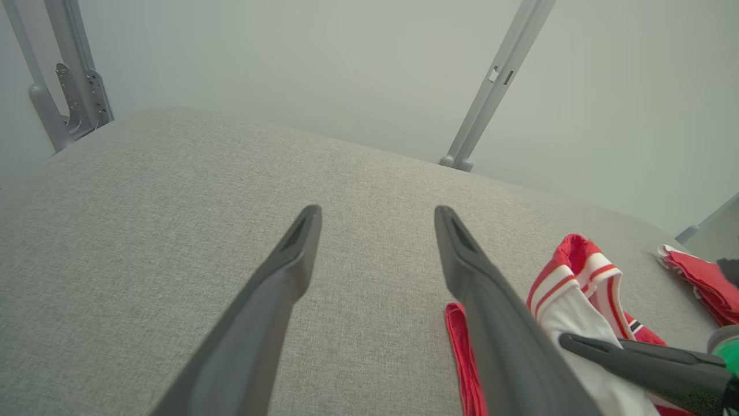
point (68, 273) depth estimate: 0.204 m
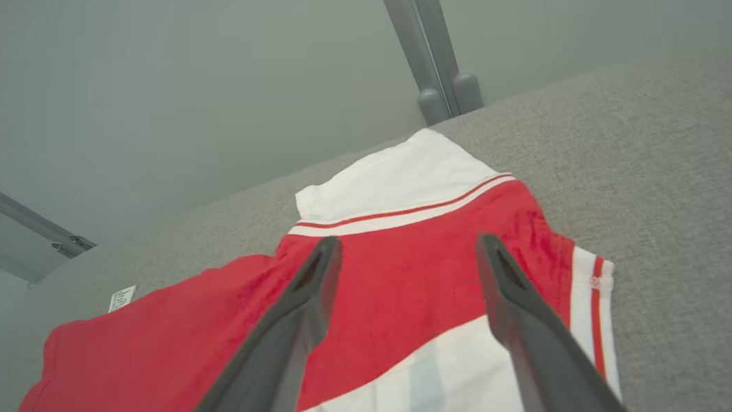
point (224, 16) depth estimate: 0.503 m
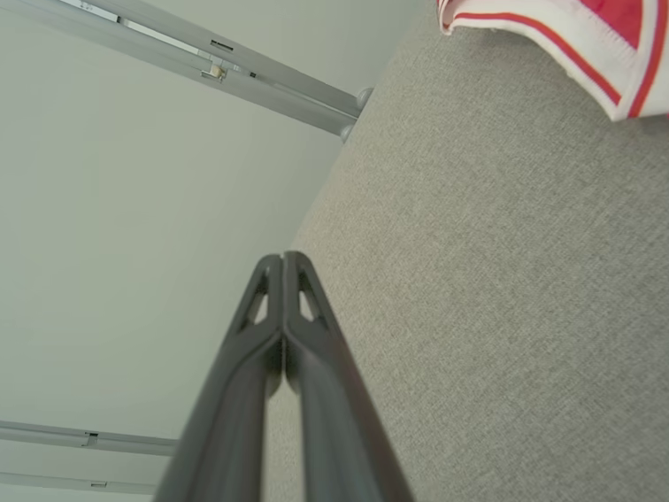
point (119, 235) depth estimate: 0.627 m
